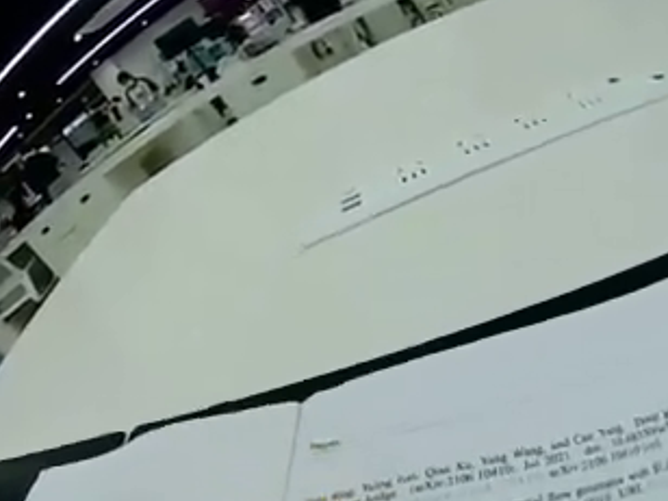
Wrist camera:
Tell me the distance from the camera to the spot at (87, 415).
[A] 13.1 centimetres
[B] 23.5 centimetres
[B] 23.5 centimetres
Tell me the distance from the camera to the spot at (280, 100).
[A] 147.3 centimetres
[B] 277.7 centimetres
[C] 41.5 centimetres
[D] 78.2 centimetres
[D] 78.2 centimetres
Tell me the distance from the camera to the spot at (345, 196).
[A] 30.1 centimetres
[B] 51.8 centimetres
[A] 30.1 centimetres
Tell me the distance from the camera to the spot at (480, 450).
[A] 10.8 centimetres
[B] 15.6 centimetres
[C] 22.5 centimetres
[A] 10.8 centimetres
Tell me the distance from the camera to the spot at (591, 376).
[A] 10.6 centimetres
[B] 23.1 centimetres
[A] 10.6 centimetres
Tell me the distance from the camera to the spot at (410, 280).
[A] 93.5 centimetres
[B] 42.7 centimetres
[C] 19.5 centimetres
[C] 19.5 centimetres
Checking: how far is the spot at (170, 478) from my camera right now?
[A] 4.4 centimetres
[B] 10.0 centimetres
[C] 6.7 centimetres
[D] 15.1 centimetres
[D] 15.1 centimetres
What's the as-the-crow-flies distance from the spot at (280, 100) to the spot at (410, 280)?
[A] 249.7 centimetres
[B] 128.3 centimetres
[C] 65.9 centimetres
[C] 65.9 centimetres
